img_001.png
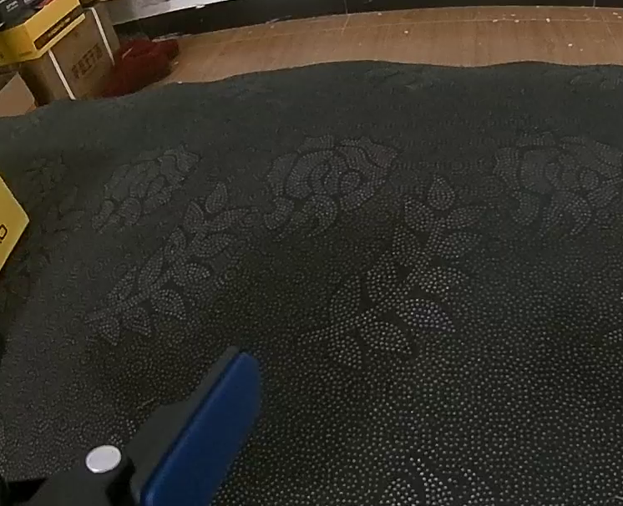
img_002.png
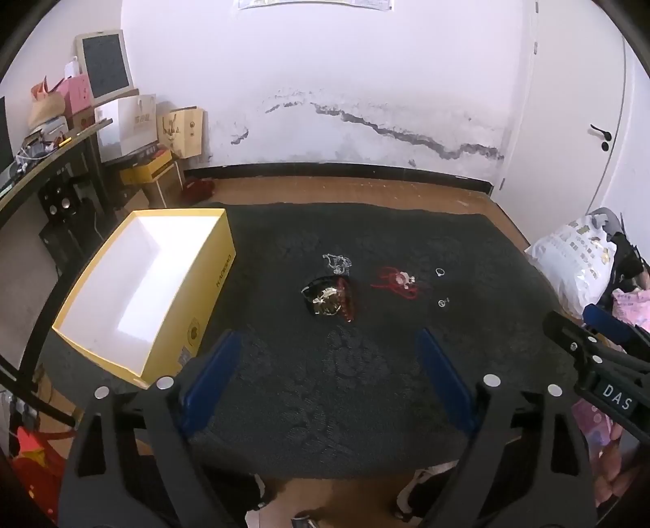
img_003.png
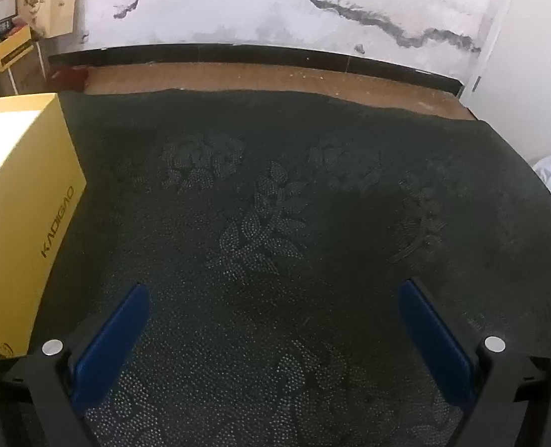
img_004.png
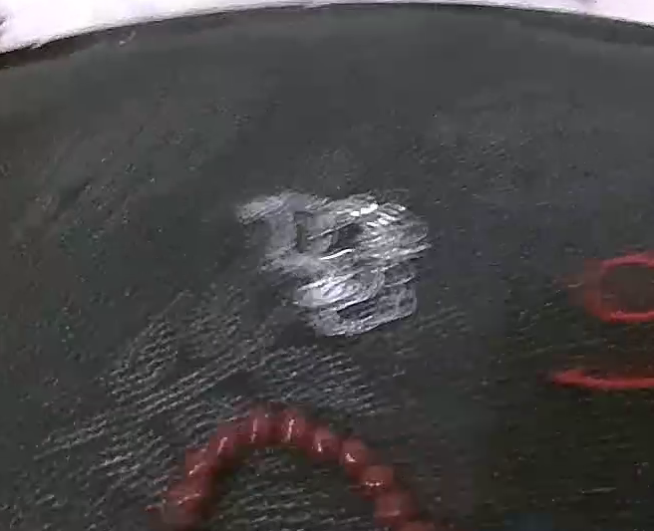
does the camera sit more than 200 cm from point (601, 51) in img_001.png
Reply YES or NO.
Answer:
NO
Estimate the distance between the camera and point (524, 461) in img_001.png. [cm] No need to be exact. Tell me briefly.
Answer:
Somewhere near 21 cm.
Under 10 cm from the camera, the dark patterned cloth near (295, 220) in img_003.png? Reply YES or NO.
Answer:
NO
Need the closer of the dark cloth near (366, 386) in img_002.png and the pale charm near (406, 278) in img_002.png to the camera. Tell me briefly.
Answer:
the dark cloth
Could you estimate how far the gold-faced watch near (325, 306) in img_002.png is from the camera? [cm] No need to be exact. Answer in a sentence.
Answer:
I'd say 36 cm.
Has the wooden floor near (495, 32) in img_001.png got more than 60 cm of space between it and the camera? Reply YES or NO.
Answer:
YES
